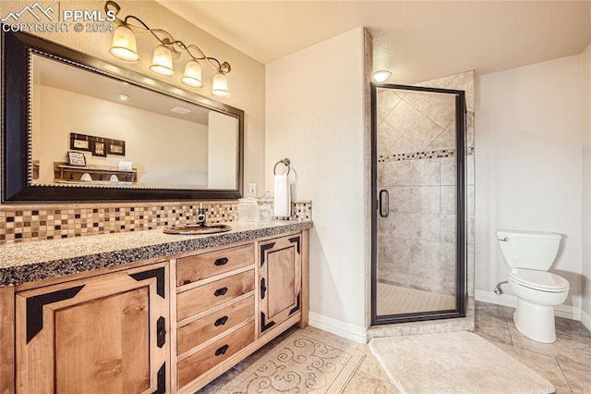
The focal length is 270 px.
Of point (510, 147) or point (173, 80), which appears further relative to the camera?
point (510, 147)

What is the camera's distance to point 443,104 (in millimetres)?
2791

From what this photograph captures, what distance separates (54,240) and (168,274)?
2.03 ft

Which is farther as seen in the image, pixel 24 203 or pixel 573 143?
pixel 573 143

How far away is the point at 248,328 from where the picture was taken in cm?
170

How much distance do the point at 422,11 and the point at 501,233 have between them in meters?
2.00

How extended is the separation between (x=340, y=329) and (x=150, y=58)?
2.38 m

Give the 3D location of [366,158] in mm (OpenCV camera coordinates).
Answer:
(536, -291, 2020)

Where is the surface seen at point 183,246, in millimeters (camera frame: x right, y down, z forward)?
(-549, 242, 1305)

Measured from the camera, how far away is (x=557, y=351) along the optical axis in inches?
73.5

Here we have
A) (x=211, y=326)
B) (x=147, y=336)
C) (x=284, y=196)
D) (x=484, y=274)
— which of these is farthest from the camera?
(x=484, y=274)

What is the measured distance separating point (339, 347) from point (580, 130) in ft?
9.14

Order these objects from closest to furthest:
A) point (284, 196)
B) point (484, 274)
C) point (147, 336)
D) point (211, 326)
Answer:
1. point (147, 336)
2. point (211, 326)
3. point (284, 196)
4. point (484, 274)

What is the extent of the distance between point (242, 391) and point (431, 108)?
10.1 feet

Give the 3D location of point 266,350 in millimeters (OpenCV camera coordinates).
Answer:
(-208, 1092, 1903)

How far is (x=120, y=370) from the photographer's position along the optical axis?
1117 mm

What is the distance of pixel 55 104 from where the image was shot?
135cm

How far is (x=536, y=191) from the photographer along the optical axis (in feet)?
8.21

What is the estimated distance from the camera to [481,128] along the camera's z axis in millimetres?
2752

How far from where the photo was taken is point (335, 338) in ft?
6.77

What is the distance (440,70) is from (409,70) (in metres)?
0.31

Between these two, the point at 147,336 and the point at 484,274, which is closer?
the point at 147,336

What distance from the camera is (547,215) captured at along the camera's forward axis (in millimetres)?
2461
